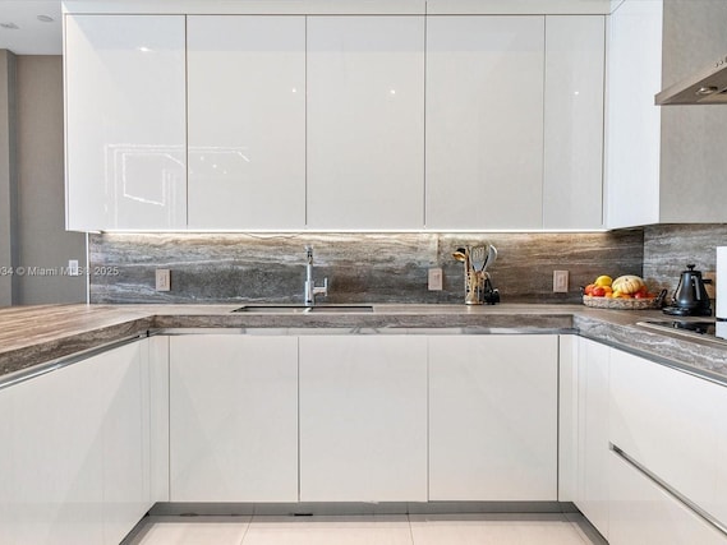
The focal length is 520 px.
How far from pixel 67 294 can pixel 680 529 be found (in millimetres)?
3312

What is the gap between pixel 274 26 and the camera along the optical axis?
2418 mm

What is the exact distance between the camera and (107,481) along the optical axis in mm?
1696

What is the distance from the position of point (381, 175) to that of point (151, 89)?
1151 millimetres

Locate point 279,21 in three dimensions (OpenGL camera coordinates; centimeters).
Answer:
(-40, 118, -242)

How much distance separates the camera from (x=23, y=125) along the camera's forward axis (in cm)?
319

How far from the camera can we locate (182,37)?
2.42 meters

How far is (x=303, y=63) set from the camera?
2.42 metres

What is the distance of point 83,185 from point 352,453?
5.74 feet

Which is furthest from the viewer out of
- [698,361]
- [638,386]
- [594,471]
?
[594,471]

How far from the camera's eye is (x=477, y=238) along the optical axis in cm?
274

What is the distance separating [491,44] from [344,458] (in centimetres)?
199

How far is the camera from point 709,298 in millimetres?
2072

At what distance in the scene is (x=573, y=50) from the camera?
7.96 feet

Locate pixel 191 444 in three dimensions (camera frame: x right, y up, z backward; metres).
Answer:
(-0.70, -0.70, -2.11)

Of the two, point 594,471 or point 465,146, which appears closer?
point 594,471

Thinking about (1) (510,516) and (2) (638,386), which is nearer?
(2) (638,386)

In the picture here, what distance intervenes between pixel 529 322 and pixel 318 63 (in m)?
1.52

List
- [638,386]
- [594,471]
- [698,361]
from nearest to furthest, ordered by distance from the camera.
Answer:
[698,361] → [638,386] → [594,471]

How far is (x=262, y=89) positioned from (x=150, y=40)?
57 centimetres

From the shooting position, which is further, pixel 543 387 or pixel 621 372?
pixel 543 387

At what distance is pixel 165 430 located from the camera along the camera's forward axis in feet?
6.89

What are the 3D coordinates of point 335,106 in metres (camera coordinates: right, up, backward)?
(-0.13, 0.78, -2.43)
